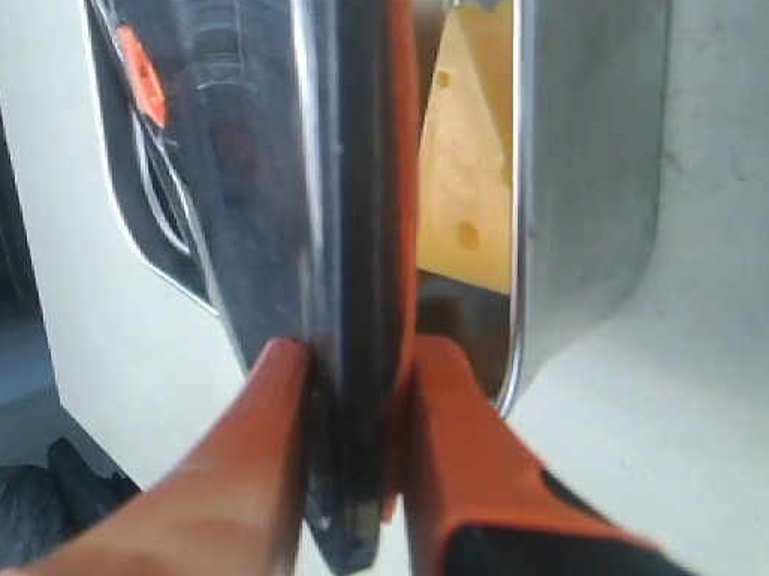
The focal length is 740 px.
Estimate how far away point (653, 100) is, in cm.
15.9
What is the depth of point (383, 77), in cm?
7.8
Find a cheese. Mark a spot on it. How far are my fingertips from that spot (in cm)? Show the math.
Where the fingertips would meet: pixel (362, 392), depth ≈ 12.0 cm
Cheese: pixel (466, 165), depth ≈ 17.4 cm
Forward = object depth - fingertip depth = 17.4 - 12.0 = 5.4 cm
Right of the fingertips ≈ 2.4 cm
Down from the fingertips ≈ -3.9 cm
Total distance = √(forward² + right² + down²) = √(5.4² + 2.4² + (-3.9)²) = 7.1 cm
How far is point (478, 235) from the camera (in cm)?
17.6
